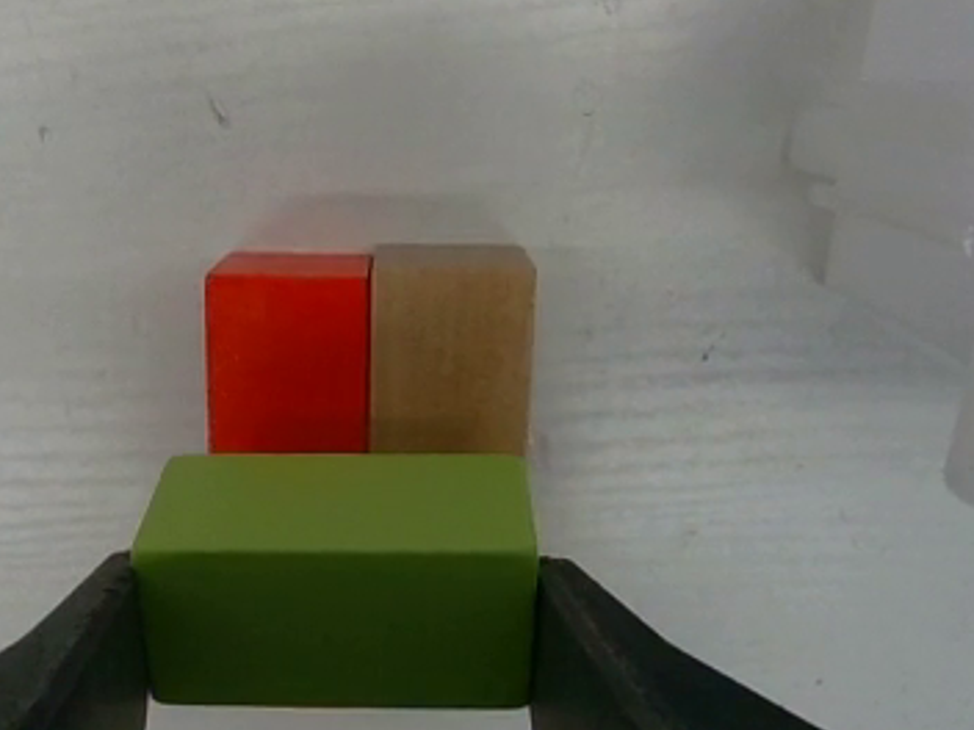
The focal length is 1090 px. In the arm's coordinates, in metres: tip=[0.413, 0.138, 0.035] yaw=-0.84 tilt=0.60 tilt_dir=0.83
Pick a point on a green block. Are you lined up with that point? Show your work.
Green block: pixel (338, 571)
Going straight down, the gripper lands at: (349, 560)
Error right in the image ≈ -0.001 m
Error up in the image ≈ 0.005 m
Image right, in the arm's axes = (cos(yaw), sin(yaw)) = (cos(-0.84), sin(-0.84)) = (0.667, -0.745)
Image up, in the arm's axes = (-sin(yaw), cos(yaw)) = (0.745, 0.667)
Move = error right · image right + error up · image up = -0.001 · (0.667, -0.745) + 0.005 · (0.745, 0.667) = (0.003, 0.004) m
Target = tip + move = (0.413, 0.138) + (0.003, 0.004) = (0.416, 0.142) m
Length of the move = √(0.003² + 0.004²) = 0.005 m
Lined up (within 0.02 m)? 0.005 < 0.02, so yes
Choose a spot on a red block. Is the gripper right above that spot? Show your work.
Red block: pixel (289, 349)
Going straight down, the gripper lands at: (349, 560)
Error right in the image ≈ -0.012 m
Error up in the image ≈ 0.024 m
Image right, in the arm's axes = (cos(yaw), sin(yaw)) = (cos(-0.84), sin(-0.84)) = (0.667, -0.745)
Image up, in the arm's axes = (-sin(yaw), cos(yaw)) = (0.745, 0.667)
Move = error right · image right + error up · image up = -0.012 · (0.667, -0.745) + 0.024 · (0.745, 0.667) = (0.010, 0.025) m
Target = tip + move = (0.413, 0.138) + (0.010, 0.025) = (0.423, 0.163) m
Length of the move = √(0.010² + 0.025²) = 0.027 m
Lined up (within 0.02 m)? 0.027 ≥ 0.02, so no
